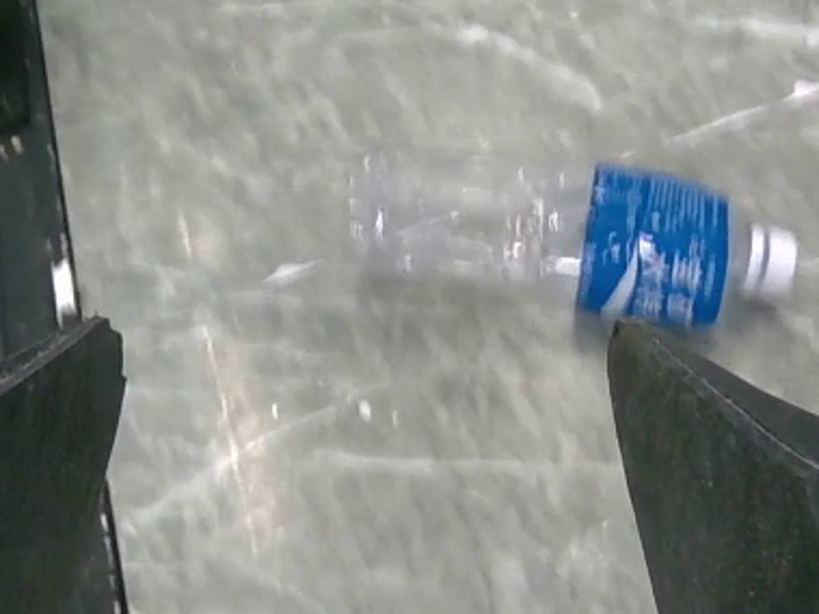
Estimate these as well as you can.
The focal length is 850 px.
With x increasing rightward, is the step dx from the blue label at (658, 249) to the image centre positive?
1: no 2: yes
Answer:
1
Trimming the picture from its right side, which would disappear sooner: the cap at (772, 271) or the bottle at (614, 241)?
1: the cap 2: the bottle
Answer:
1
Suppose the image is mirrored so that its left and right trade places. Is the blue label at (658, 249) then on the left or right side?
1: right 2: left
Answer:
2
Viewed from the camera, which direction does the bottle at (614, 241) move if it trades places with the cap at (772, 271): left or right?
1: left 2: right
Answer:
2
